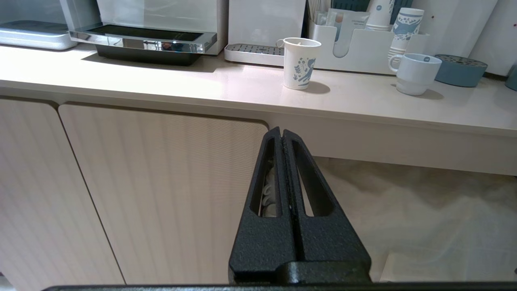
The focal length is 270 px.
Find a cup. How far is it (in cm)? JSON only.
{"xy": [419, 67], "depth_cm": 53.7}
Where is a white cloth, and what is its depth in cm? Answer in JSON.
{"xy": [431, 215], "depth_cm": 73.8}
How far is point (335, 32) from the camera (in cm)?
62.0
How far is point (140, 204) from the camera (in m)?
0.625
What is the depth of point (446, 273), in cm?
75.3
